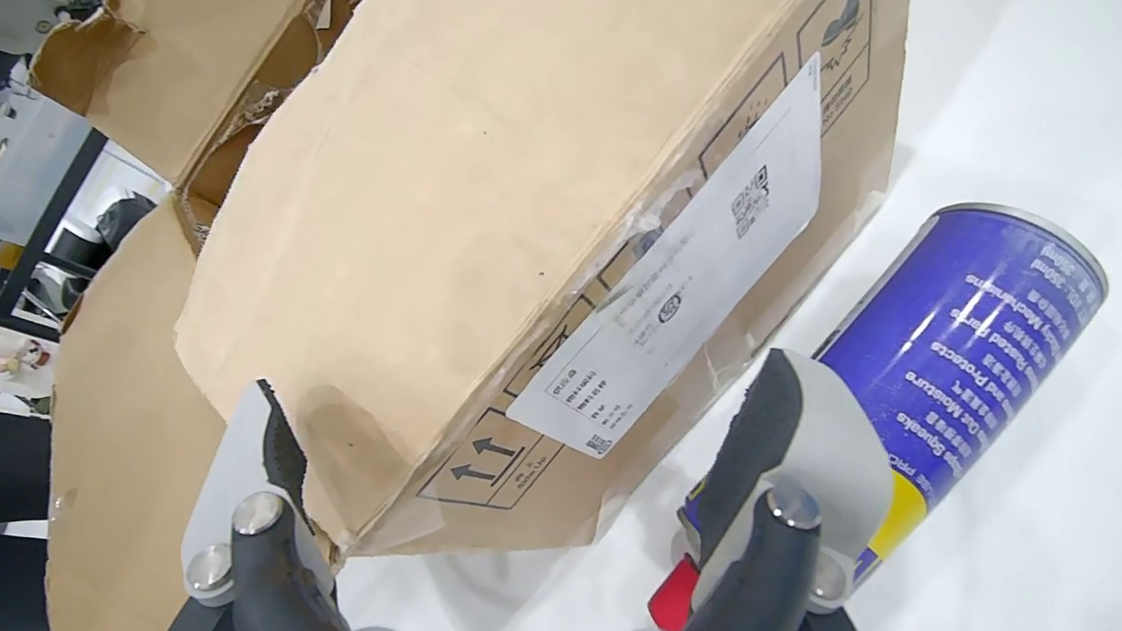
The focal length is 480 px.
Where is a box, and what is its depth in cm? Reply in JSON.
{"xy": [453, 206], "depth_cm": 13.8}
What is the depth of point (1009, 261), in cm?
15.2
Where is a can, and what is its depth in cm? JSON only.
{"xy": [985, 300], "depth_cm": 15.3}
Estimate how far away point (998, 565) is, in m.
0.180
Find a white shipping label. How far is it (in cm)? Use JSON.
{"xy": [660, 315], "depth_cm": 16.1}
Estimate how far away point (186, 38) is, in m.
0.287
